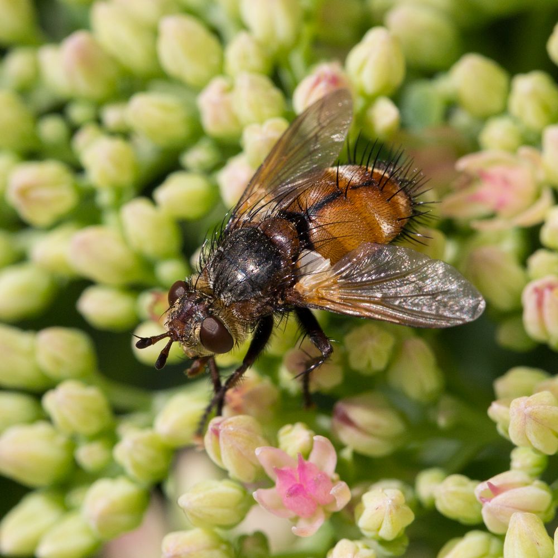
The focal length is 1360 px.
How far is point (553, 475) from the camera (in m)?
0.05
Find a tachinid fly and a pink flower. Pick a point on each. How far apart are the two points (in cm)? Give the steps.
Tachinid fly: pixel (312, 254), depth ~ 5.2 cm
Pink flower: pixel (303, 486), depth ~ 4.9 cm
Offset across the image ~ 0.8 cm
Depth offset = 5.2 - 4.9 = 0.3 cm
Straight-line distance = sqrt(offset across the image**2 + depth offset**2) = sqrt(0.8**2 + 0.3**2) = 0.9 cm
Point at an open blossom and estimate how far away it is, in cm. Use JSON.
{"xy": [499, 190], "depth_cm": 5.6}
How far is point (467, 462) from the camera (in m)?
0.05
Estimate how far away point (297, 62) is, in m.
0.06
